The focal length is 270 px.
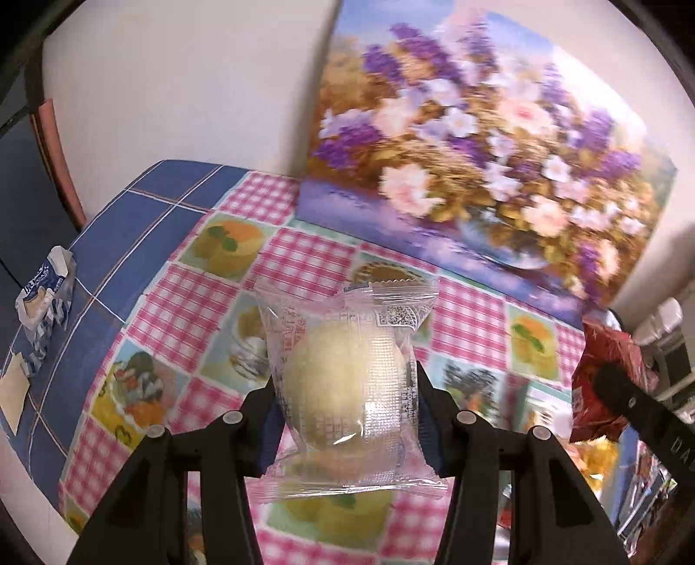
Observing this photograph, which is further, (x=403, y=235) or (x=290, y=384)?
(x=403, y=235)

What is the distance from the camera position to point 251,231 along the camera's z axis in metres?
0.380

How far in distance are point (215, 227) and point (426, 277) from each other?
0.333 metres

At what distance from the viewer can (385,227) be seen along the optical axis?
1.231 feet

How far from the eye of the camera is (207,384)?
0.821ft

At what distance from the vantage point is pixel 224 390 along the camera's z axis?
0.823 ft

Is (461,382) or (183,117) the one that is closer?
(461,382)

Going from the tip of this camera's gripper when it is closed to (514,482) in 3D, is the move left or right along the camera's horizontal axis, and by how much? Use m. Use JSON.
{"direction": "right", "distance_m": 0.052}

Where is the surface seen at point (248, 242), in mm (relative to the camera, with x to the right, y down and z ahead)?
(-144, -82, 367)

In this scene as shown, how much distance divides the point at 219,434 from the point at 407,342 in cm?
7.9

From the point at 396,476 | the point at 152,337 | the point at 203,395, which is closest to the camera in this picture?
the point at 396,476

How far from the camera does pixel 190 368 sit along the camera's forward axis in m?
0.256

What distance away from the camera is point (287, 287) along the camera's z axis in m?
0.333

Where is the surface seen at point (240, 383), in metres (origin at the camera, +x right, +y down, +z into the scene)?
(-0.113, 0.090, 0.258)

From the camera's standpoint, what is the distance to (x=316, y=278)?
0.347 m

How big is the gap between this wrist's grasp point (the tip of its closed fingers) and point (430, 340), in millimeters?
216

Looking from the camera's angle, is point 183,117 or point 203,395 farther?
point 183,117

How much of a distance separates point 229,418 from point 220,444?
0.012 m

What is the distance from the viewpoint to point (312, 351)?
0.323 feet

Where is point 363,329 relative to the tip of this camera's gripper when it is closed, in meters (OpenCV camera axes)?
(0.007, -0.022, -0.024)

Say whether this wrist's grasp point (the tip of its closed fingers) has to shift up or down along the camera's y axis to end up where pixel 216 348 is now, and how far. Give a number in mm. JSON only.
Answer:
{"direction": "down", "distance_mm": 22}

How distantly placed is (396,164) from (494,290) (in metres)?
0.249

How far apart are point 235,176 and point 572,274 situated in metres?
0.641

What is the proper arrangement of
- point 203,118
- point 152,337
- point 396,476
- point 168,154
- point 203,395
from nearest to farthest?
1. point 396,476
2. point 203,395
3. point 152,337
4. point 203,118
5. point 168,154

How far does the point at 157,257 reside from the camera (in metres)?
0.330

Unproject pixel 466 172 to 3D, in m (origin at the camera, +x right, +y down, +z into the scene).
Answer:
(0.157, -0.164, 0.295)

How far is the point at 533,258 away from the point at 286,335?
1.281 ft
